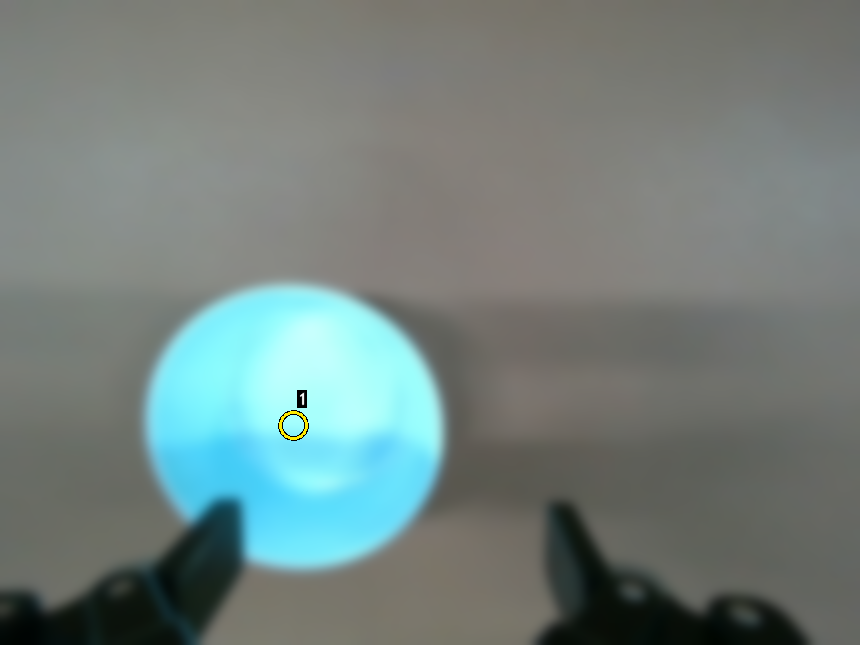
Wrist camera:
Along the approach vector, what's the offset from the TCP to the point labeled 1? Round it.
Approx. 9 centimeters.

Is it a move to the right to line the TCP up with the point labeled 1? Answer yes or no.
No.

